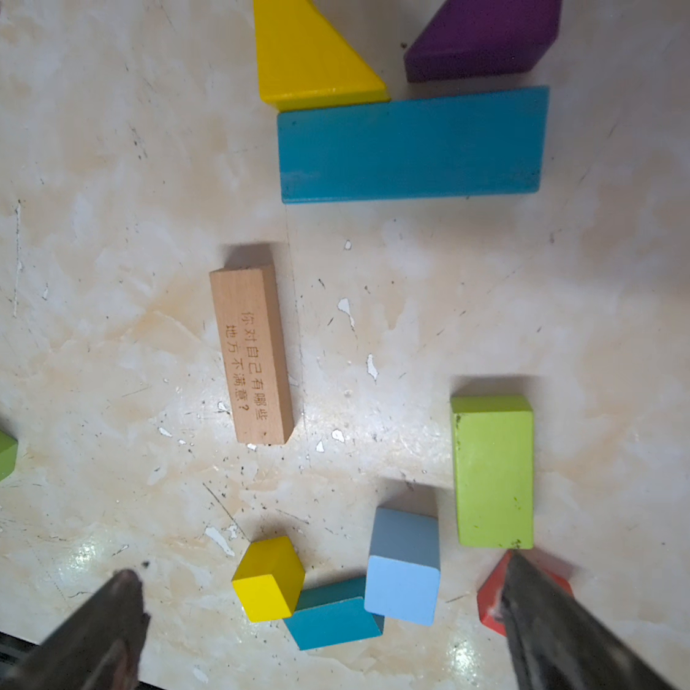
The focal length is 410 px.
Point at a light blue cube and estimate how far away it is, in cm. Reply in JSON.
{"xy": [405, 537], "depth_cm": 18.6}
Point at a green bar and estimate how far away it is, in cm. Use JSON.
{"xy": [491, 420], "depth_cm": 16.3}
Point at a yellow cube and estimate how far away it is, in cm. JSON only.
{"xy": [271, 573], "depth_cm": 20.1}
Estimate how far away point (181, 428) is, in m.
0.218
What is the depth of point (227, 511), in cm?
22.8
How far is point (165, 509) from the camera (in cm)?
23.7
